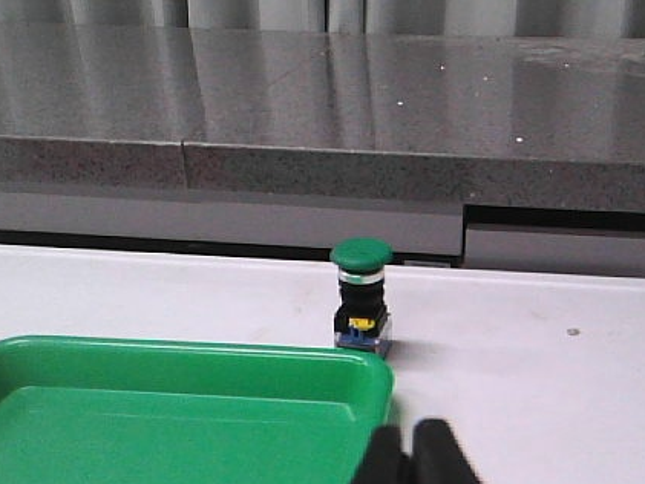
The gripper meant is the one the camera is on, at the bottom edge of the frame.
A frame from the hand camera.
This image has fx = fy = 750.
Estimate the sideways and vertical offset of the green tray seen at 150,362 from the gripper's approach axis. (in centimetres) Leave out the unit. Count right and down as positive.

(-15.4, 13.5)

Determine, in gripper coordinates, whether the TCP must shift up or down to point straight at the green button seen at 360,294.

down

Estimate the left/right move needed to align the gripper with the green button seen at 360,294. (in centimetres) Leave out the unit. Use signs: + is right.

-2.9

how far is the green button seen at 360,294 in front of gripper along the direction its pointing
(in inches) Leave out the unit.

12.8

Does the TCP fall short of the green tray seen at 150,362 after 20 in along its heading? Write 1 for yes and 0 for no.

0

